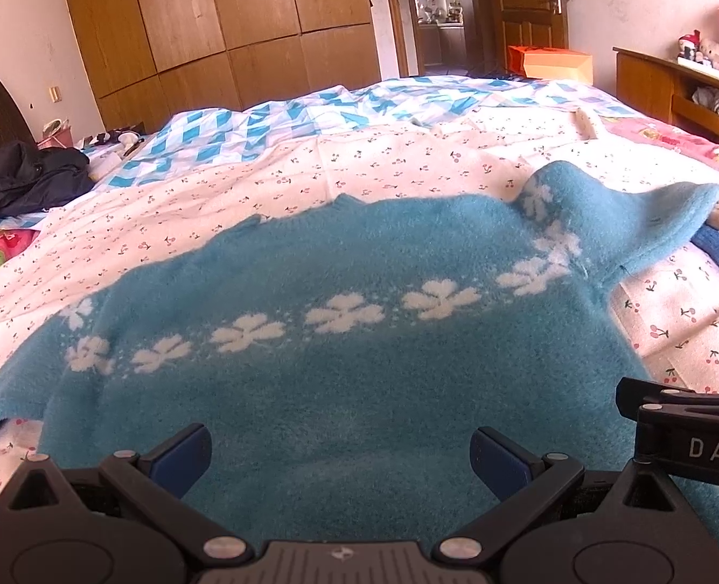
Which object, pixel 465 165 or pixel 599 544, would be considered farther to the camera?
pixel 465 165

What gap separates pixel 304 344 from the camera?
0.27 m

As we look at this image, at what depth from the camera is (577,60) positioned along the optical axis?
3.257 ft

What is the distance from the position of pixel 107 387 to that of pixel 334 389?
17.7cm

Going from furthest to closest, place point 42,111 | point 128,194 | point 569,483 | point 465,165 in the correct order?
point 42,111 → point 128,194 → point 465,165 → point 569,483

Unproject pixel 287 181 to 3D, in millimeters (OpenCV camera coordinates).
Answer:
(-94, -148, 513)

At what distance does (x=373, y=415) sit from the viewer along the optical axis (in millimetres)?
220

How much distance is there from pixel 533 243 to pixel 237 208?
0.35m

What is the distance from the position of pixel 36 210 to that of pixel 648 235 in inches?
40.28

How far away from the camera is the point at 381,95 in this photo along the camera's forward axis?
3.253ft

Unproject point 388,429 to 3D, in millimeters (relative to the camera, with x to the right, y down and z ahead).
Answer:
(17, 75, 212)

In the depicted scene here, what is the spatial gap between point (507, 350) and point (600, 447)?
87mm

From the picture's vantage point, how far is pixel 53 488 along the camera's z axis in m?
0.06

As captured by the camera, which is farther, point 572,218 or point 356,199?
point 356,199

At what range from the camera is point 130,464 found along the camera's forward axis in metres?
0.08

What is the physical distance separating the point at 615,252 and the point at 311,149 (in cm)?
43.8

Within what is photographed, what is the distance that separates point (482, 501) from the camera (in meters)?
0.16

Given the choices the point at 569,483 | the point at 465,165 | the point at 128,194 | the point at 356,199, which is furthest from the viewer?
the point at 128,194

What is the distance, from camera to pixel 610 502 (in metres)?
0.06

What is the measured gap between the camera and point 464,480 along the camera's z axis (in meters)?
0.17

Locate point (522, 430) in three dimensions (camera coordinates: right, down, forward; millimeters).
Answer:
(90, 73, 196)

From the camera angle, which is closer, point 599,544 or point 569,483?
point 599,544

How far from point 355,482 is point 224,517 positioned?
70mm
